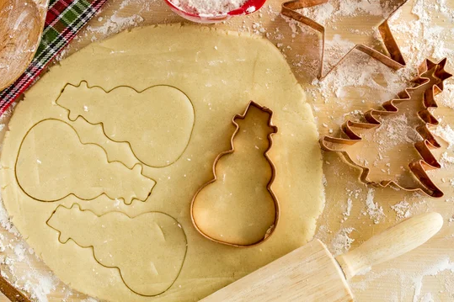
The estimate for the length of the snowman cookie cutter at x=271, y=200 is 116 millimeters.
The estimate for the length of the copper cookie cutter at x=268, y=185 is 114 millimeters.
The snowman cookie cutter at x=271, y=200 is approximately 61 millimeters in width.
